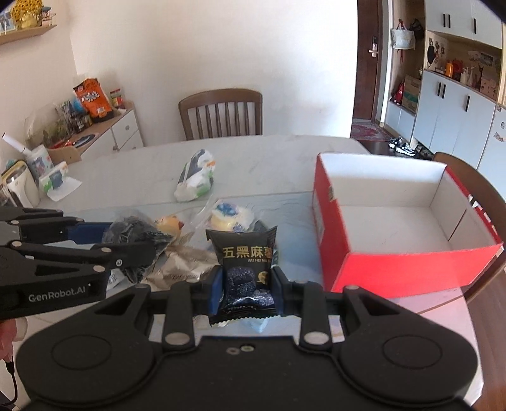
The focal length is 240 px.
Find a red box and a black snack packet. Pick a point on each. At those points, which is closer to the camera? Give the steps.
Red box: at (399, 229), depth ≈ 36.8 cm
Black snack packet: at (245, 254), depth ≈ 14.2 cm
Depths: 14.2 < 36.8
Answer: black snack packet
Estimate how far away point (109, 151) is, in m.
0.934
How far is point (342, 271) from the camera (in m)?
0.233
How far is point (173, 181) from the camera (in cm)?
53.0
